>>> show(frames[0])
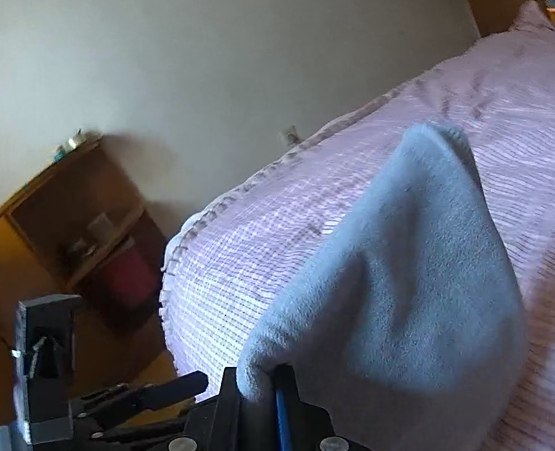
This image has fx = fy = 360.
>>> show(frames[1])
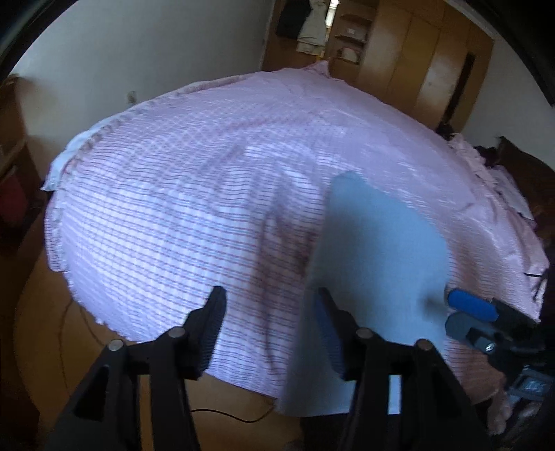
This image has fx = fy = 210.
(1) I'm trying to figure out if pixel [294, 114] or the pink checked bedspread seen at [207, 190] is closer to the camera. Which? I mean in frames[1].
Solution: Should be the pink checked bedspread seen at [207, 190].
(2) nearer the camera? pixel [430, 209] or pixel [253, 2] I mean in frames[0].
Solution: That would be pixel [430, 209].
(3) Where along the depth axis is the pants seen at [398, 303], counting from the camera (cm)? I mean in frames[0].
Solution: I'd say 12.8 centimeters.
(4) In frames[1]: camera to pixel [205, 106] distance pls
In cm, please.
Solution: Depth: 32.6 centimeters.
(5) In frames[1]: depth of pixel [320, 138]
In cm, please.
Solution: Approximately 32.6 centimeters.
